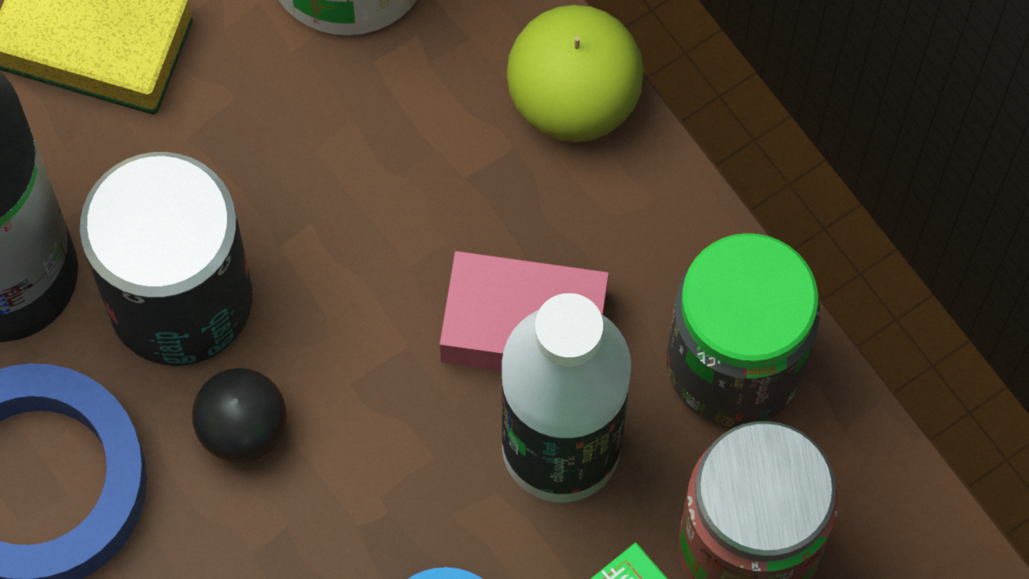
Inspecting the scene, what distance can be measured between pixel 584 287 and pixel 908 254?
3.181 feet

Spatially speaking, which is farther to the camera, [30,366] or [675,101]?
[675,101]

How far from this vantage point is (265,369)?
150.6cm

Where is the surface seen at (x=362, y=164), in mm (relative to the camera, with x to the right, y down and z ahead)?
(-78, -65, 1545)

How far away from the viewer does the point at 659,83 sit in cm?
248.7

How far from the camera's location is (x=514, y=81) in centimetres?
151.2

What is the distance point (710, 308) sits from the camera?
141.0cm

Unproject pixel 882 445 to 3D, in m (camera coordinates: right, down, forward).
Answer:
(0.184, 0.078, 1.494)

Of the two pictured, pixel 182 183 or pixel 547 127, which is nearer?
pixel 182 183

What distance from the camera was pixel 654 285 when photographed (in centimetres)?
152.3

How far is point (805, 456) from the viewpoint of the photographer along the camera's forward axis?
1380 millimetres

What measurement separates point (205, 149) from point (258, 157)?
28mm

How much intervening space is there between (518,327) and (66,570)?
25.8 cm

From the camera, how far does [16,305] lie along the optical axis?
146.8 centimetres

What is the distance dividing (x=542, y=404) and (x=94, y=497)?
0.259m

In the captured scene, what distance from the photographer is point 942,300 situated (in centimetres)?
241.2
